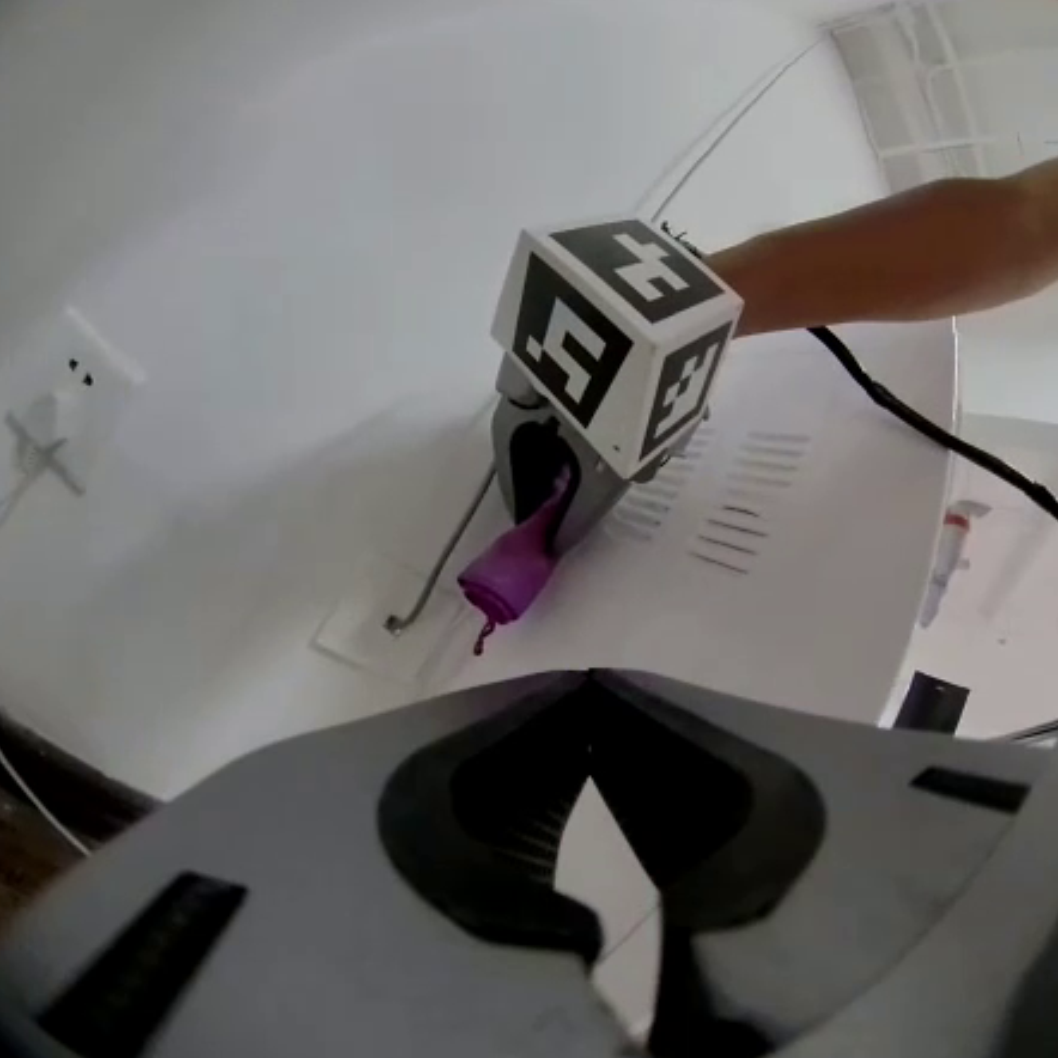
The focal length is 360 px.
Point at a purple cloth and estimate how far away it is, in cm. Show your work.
Pixel: (506, 578)
Edge pixels: (498, 539), (544, 585)
Size in the image = sqrt((544 - 498)^2 + (585 - 539)^2) = 65 px
Real size: about 4.3 cm
Depth = focal length * real size / size in the image = 360 * 4.3 / 65 = 23.8 cm
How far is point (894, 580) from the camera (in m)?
0.153
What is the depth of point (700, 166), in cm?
37.8
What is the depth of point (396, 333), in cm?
23.4
